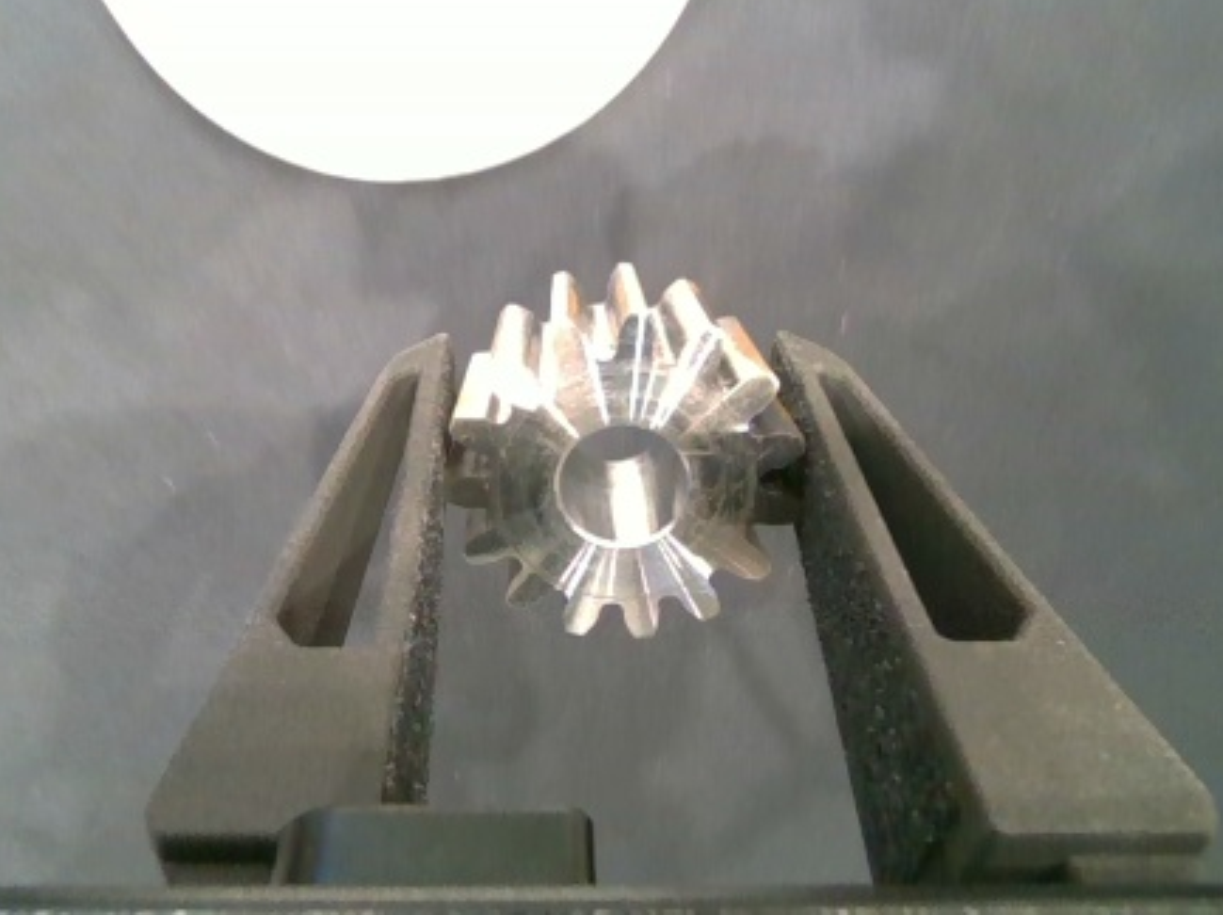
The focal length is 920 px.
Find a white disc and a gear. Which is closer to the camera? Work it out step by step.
White disc: at (408, 55), depth ≈ 18.9 cm
Gear: at (619, 425), depth ≈ 10.5 cm
Depths: 10.5 < 18.9
Answer: gear
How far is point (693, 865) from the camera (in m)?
0.240
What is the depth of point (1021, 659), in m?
0.073
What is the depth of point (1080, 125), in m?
0.198
